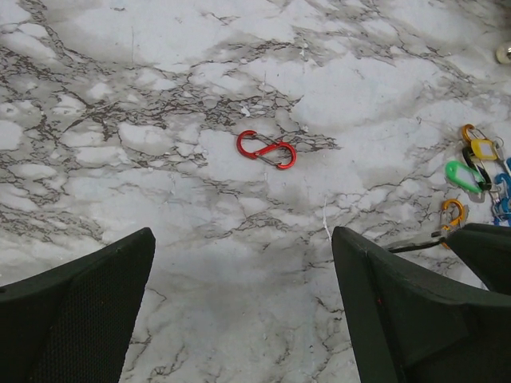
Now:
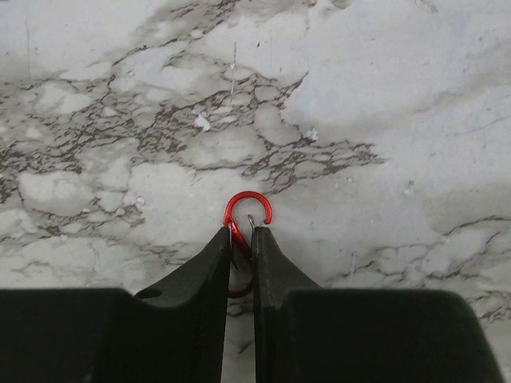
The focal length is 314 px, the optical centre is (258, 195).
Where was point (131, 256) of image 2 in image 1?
[197, 185]
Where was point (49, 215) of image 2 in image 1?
[141, 153]
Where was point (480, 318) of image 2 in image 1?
[384, 234]
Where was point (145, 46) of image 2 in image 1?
[212, 61]
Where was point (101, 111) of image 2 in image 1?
[181, 93]
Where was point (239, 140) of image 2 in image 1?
[266, 125]
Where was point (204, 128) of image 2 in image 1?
[246, 115]
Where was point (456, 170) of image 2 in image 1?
[373, 158]
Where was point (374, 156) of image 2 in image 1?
[336, 145]
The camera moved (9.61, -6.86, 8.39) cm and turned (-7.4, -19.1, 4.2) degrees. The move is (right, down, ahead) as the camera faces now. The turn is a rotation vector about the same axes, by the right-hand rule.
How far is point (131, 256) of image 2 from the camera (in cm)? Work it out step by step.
Same point in image 1: (197, 185)
Lens distortion: small
Corrected for the turn = (197, 185) rotated by (7.4, 19.1, -4.2) degrees = (301, 145)
Shift in x = 301 - 131 = 170 px
Pixels from centre = 301 - 258 = 43 px
Depth = (focal length · move right - pixels from centre · move ahead) / shift = (314 · 9.61 - 43 · 8.39) / 170 = (3017.54 - 360.77) / 170 = 2656.77 / 170 = 15.6 cm
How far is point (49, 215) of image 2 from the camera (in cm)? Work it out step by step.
Same point in image 1: (141, 153)
Lens distortion: small
Corrected for the turn = (141, 153) rotated by (7.4, 19.1, -4.2) degrees = (245, 119)
Shift in x = 245 - 49 = 196 px
Pixels from centre = 245 - 258 = -13 px
Depth = (focal length · move right - pixels from centre · move ahead) / shift = (314 · 9.61 - (-13) · 8.39) / 196 = (3017.54 - (-109.07)) / 196 = 3126.61 / 196 = 16.0 cm
